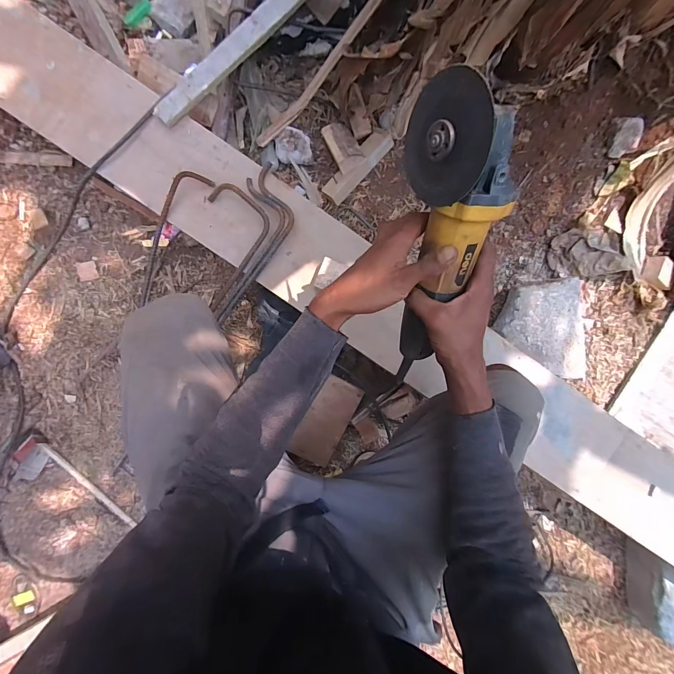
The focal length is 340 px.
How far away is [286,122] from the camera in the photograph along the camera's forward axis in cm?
70.3

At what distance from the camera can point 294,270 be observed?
642 mm

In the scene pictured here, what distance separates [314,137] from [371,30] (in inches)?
9.84

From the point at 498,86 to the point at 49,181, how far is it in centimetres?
92.0

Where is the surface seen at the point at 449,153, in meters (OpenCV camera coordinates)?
(0.089, -0.146, 0.272)

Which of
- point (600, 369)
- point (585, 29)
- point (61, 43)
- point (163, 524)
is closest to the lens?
point (163, 524)

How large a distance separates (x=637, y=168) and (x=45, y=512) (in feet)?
4.970

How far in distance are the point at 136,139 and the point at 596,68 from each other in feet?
2.894

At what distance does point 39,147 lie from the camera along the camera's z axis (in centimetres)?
70.2

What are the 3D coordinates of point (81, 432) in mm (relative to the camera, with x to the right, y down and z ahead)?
(-546, 204, 729)

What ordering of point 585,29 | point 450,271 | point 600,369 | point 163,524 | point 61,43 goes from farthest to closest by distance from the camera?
1. point 600,369
2. point 61,43
3. point 585,29
4. point 450,271
5. point 163,524

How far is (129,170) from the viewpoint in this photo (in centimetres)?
61.8

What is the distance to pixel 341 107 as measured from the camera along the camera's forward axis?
0.649 m

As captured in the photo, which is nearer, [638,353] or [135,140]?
[135,140]

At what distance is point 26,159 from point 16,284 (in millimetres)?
257

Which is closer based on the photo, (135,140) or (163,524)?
(163,524)

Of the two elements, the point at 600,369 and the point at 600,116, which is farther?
the point at 600,369

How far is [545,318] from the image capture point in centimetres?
74.7

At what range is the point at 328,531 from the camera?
47.7 centimetres

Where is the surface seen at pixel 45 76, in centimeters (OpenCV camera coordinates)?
(-52.2, -46.6, 61.1)

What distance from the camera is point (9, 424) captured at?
0.710 metres

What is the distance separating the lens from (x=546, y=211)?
2.601 ft

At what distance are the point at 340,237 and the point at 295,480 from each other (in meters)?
0.420
